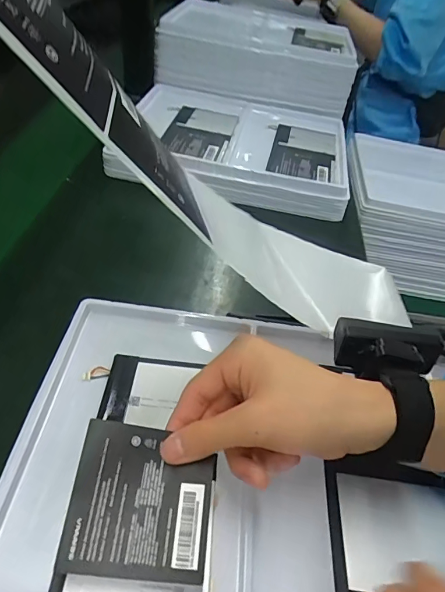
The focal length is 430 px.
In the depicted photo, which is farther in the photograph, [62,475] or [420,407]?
[62,475]

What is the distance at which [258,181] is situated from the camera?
21.66 inches

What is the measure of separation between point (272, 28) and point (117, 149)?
78.0 cm

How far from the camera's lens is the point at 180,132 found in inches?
24.10

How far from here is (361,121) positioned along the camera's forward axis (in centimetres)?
109.7

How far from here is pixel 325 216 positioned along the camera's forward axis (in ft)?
1.84

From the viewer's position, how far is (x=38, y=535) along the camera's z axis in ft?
0.87

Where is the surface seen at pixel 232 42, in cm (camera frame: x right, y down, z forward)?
(1.6, -40.8, 68.8)

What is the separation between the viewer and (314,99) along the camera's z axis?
2.301 feet

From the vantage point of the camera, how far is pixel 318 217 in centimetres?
56.4

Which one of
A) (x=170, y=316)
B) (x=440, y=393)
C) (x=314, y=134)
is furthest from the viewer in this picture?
(x=314, y=134)

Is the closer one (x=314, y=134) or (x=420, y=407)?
(x=420, y=407)

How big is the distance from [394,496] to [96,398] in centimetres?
24.0

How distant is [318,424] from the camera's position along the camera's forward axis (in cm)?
24.9

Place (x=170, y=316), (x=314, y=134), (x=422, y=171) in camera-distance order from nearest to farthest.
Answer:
1. (x=170, y=316)
2. (x=314, y=134)
3. (x=422, y=171)

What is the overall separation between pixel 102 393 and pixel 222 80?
1.882ft

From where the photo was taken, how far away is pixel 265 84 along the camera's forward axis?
0.70m

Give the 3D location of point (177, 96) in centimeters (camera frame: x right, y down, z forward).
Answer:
(-7.5, -33.1, 71.1)

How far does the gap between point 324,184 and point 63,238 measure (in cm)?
31.8

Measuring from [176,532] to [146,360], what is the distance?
15.0cm

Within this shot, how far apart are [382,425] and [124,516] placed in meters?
0.16

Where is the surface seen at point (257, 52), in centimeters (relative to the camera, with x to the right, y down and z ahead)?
(5.6, -38.9, 68.3)

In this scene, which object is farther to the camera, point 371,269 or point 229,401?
point 371,269
